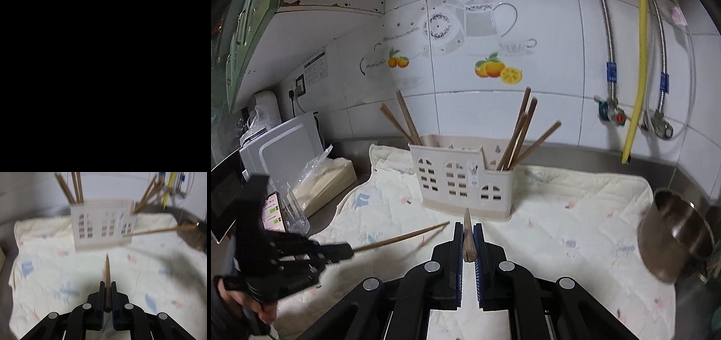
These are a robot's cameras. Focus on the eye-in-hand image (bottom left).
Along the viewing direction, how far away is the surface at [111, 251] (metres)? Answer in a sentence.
The distance between the lens and the surface at [111, 251] is 0.332 metres.
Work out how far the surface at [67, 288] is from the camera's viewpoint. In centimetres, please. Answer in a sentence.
The depth of the surface at [67, 288] is 23.1 centimetres.
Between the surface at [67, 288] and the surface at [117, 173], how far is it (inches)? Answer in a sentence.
From the surface at [117, 173] to the surface at [67, 288] it is 16.0 inches.
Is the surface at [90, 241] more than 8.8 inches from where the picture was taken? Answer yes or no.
Yes
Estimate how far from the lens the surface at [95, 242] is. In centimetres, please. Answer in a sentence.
The z-distance from the camera to the surface at [95, 242] is 31.8 centimetres.
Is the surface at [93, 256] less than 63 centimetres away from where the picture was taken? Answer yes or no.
Yes
